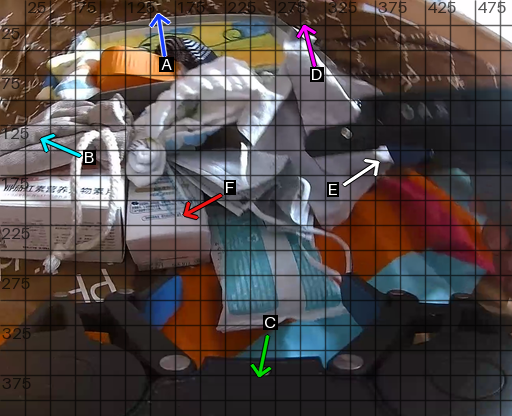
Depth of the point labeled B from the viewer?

The point labeled B appears at a camera distance of 13.9 cm.

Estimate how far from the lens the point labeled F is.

The point labeled F is at a depth of 18.2 cm.

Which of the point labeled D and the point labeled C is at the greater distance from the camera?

Given the point labeled D and the point labeled C, the farther one from the lens is the point labeled D.

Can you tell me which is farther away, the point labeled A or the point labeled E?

Checking the point labeled A against the point labeled E, the farther from the camera turns out to be the point labeled A.

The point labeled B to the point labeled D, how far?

Measured point to point, the point labeled B and the point labeled D are 46.2 cm apart.

